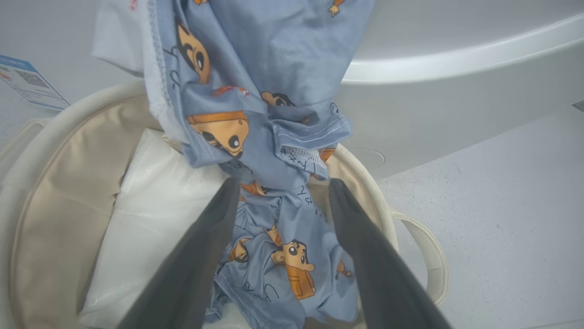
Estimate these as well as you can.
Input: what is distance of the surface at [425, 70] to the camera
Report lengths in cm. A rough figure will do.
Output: 20 centimetres
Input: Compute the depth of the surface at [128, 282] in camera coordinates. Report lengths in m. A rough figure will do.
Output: 0.20 metres
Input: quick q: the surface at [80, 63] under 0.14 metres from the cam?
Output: nope
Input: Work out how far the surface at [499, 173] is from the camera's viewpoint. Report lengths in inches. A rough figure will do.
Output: 30 inches
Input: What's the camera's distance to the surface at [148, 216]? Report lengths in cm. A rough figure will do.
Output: 22 centimetres
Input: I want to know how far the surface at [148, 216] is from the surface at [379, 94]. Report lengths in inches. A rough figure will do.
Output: 10 inches
